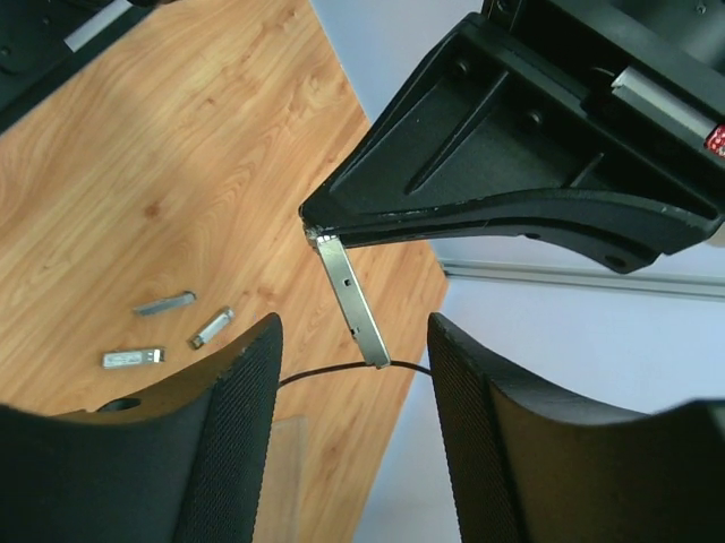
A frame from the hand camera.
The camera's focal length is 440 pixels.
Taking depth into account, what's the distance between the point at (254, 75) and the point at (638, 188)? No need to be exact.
Roughly 452 mm.
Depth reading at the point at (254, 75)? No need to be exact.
Roughly 488 mm.
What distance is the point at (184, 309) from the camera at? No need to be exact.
Roughly 437 mm.
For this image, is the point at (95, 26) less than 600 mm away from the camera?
Yep.
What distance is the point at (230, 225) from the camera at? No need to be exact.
Roughly 476 mm.
